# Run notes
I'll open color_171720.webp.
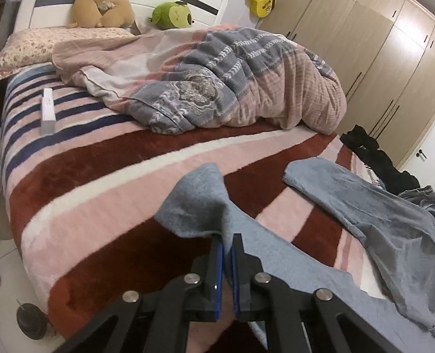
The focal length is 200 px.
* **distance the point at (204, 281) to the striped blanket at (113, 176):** 0.192 metres
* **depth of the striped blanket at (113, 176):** 0.217 metres
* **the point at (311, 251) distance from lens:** 0.239 metres
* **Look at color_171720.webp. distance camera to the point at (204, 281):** 0.073 metres
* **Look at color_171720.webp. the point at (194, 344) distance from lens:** 0.120 metres
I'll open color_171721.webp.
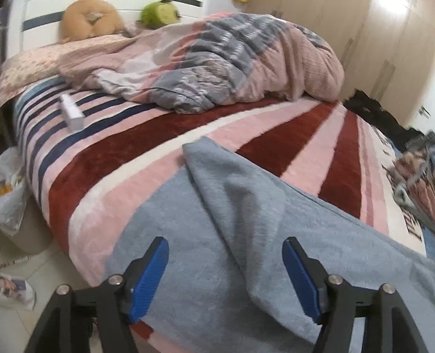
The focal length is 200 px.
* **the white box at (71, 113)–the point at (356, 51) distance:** 2.193 metres
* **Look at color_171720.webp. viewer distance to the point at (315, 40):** 1.494 metres
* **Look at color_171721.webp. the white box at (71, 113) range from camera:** 0.265 metres
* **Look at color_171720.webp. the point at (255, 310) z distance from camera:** 0.058 metres
